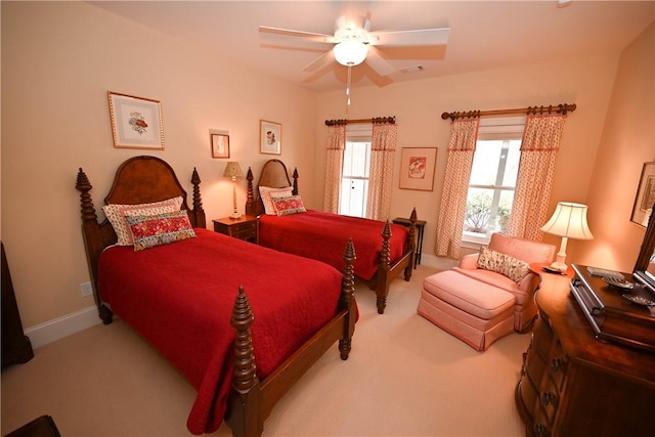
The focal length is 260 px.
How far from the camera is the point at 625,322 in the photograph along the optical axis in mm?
1073

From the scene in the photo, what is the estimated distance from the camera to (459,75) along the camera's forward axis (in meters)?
3.45

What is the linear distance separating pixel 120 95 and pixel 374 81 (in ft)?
10.3

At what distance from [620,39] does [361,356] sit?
3.68 m

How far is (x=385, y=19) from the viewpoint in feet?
7.11

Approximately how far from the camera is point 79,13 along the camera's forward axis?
2.08 meters

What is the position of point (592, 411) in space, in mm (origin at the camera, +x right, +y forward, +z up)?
(1087, 1060, -794)

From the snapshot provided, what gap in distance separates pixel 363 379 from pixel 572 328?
1283 millimetres

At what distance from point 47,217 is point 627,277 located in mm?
4033

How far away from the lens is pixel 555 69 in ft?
9.55

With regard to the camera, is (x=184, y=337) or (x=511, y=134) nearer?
(x=184, y=337)

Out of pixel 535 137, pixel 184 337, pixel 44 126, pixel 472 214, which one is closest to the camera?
pixel 184 337

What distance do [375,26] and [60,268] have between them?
3.45 meters

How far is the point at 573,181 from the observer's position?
118 inches

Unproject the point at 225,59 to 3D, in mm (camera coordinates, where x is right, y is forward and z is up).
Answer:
(-1257, 3184, 1958)

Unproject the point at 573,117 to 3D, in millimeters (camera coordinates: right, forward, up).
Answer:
(2767, 2900, 1139)

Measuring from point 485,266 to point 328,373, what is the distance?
1.97 m

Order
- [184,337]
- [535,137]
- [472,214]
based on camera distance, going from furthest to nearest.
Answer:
[472,214] > [535,137] > [184,337]

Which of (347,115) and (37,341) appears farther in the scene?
(347,115)

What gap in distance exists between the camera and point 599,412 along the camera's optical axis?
1.05 m

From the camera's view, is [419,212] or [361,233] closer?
[361,233]

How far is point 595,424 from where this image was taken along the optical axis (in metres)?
1.07

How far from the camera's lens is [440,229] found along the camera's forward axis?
3771 mm
